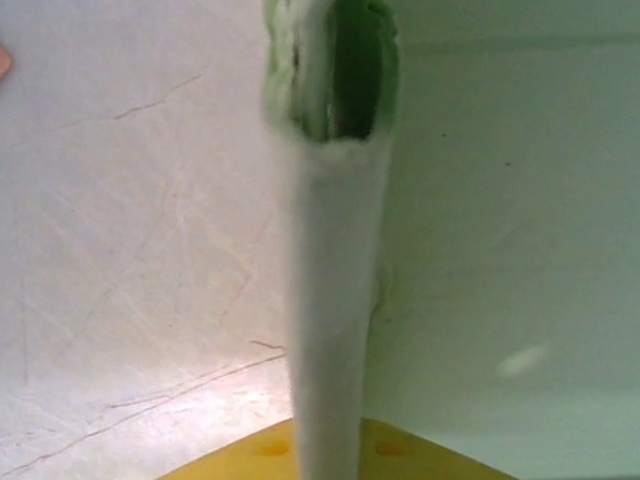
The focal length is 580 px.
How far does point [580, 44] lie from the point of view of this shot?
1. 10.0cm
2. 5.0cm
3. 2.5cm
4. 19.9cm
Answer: 1.
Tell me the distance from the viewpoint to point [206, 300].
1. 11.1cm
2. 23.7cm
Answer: 1.
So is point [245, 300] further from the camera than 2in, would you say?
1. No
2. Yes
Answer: 2.
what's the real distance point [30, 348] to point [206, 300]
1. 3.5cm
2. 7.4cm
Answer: 1.
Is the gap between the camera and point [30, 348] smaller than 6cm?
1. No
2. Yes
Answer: 1.
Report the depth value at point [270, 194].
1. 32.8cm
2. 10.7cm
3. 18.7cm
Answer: 2.
